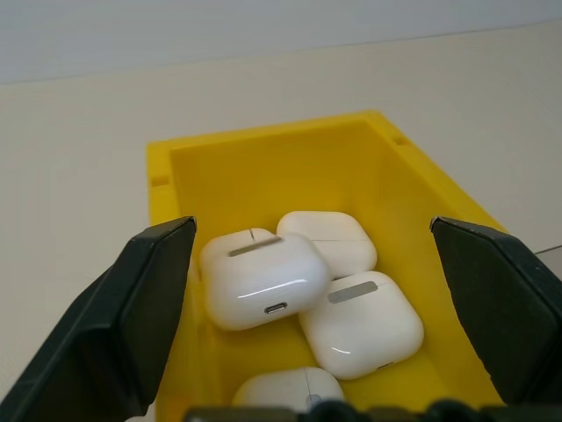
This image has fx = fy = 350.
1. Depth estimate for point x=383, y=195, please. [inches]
Somewhere near 7.3 in.
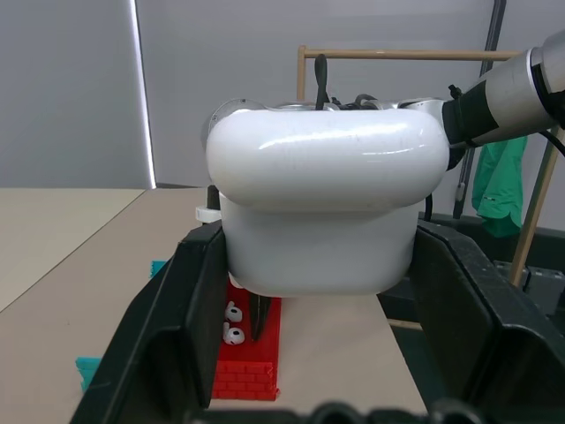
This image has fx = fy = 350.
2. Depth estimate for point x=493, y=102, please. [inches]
Somewhere near 11.3 in.
